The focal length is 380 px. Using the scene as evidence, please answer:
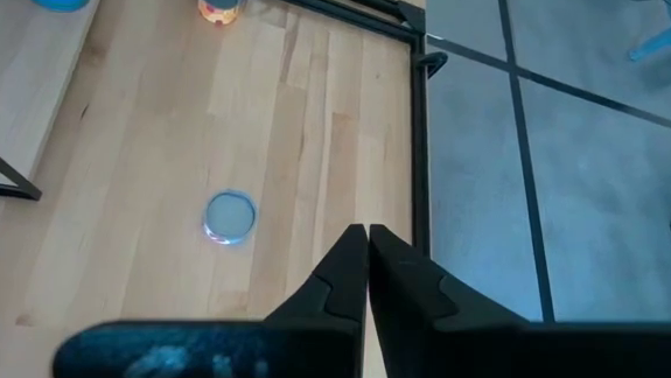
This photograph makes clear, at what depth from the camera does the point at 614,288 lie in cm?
199.5

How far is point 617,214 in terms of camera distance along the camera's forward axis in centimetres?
218.8

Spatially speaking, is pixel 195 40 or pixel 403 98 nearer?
pixel 195 40

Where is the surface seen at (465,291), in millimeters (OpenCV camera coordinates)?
(24, 19, 70)

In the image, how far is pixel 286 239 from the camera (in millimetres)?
521

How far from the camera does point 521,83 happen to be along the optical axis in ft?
7.265

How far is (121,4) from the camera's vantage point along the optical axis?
1.734 ft

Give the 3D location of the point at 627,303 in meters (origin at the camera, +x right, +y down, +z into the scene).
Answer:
(1.507, 0.595, 1.999)

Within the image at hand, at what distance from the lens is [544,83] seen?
7.560ft

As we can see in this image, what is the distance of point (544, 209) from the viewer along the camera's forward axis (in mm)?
1972

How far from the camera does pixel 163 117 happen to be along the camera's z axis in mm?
504

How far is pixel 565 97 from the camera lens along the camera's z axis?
2.345 meters

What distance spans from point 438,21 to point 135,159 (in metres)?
2.030

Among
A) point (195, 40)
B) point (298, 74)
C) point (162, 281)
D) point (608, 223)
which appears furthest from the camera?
point (608, 223)

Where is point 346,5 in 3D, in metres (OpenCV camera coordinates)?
(0.018, -0.331, 0.677)

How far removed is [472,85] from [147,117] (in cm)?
189.3

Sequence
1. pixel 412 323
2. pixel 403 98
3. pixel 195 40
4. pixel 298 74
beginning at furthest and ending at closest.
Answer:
pixel 403 98 > pixel 298 74 > pixel 195 40 > pixel 412 323

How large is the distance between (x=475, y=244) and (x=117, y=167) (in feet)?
5.174

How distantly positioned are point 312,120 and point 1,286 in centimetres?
43.1

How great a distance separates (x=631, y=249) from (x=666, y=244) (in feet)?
1.073

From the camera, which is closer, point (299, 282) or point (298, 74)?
point (299, 282)

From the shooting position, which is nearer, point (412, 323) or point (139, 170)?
point (412, 323)

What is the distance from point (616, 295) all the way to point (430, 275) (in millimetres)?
2443
